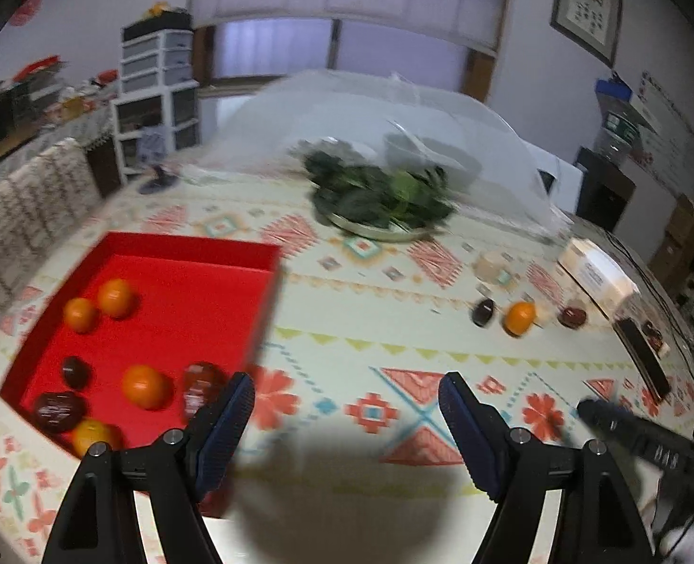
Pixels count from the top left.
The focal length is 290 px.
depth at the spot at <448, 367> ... 24 cm
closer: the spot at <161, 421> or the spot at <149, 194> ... the spot at <161, 421>
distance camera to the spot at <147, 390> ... 15 cm
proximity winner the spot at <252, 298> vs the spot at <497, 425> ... the spot at <497, 425>
